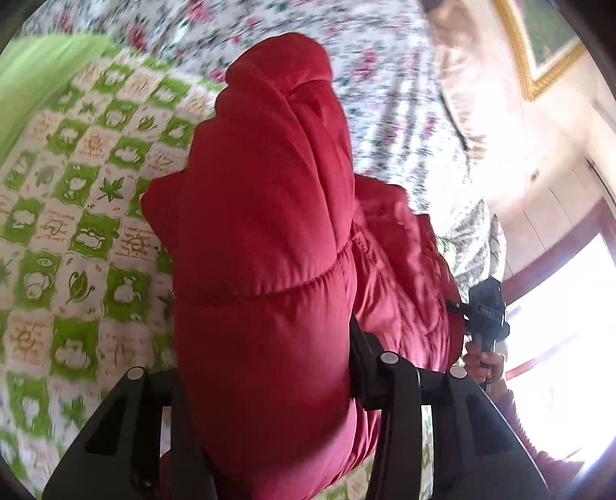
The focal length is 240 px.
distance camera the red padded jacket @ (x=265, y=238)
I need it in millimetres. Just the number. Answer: 77
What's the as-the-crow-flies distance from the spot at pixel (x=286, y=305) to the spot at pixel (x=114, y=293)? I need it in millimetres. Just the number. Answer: 148
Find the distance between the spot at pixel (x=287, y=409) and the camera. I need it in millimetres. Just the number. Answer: 61
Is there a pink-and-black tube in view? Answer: no
